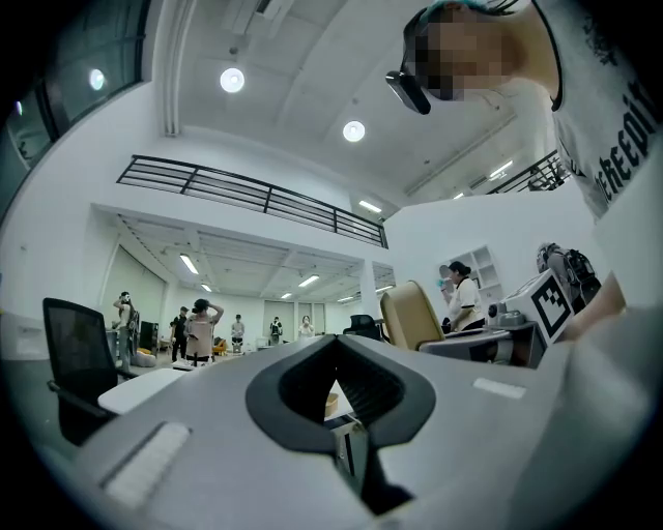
Input: What's the z-distance of the surface at (346, 166) from the camera (meters)?
Output: 4.15
Input: What is the distance between the camera and the surface at (371, 290) (meters)?
Output: 3.06
Input: How far does the surface at (424, 173) sit from the surface at (429, 205) (meters)?
Output: 3.03
Input: depth of the surface at (262, 130)
Answer in meters.
Output: 2.96
